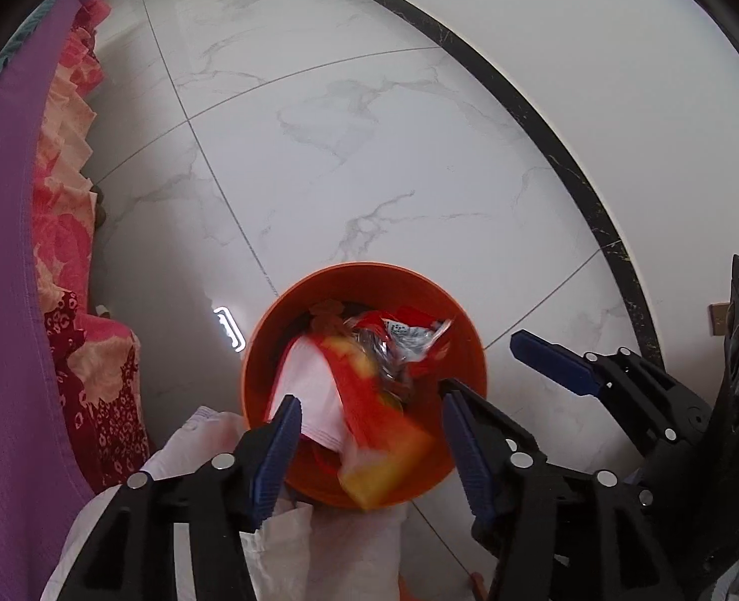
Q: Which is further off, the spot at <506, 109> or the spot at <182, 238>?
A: The spot at <506, 109>, by depth.
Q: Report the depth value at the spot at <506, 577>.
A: About 3.8cm from the camera.
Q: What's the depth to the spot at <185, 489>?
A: I'd estimate 6.0cm.
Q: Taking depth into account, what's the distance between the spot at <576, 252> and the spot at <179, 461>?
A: Just about 88.0cm.
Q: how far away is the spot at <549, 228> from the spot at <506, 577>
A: It's about 78.8cm.
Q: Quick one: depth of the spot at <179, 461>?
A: Maybe 17.7cm.
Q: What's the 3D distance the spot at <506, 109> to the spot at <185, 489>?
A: It comes to 101.5cm.
